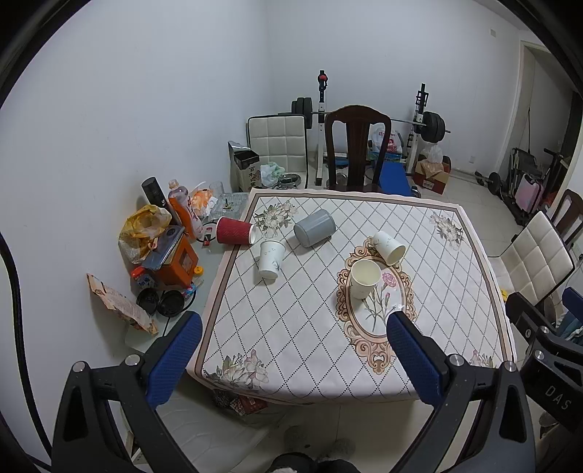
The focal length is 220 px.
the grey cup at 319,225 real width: 79 mm.
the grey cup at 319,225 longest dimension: 119 mm.
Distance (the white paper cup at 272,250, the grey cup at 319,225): 152 mm.
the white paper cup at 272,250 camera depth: 597 mm.
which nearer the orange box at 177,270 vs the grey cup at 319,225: The orange box.
